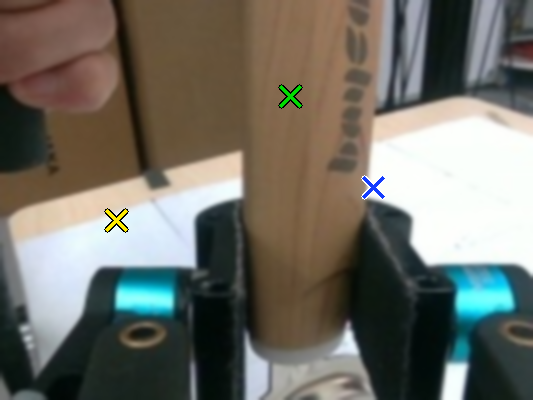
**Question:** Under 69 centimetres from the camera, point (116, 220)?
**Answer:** yes

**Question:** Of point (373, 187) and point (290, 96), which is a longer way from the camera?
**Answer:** point (373, 187)

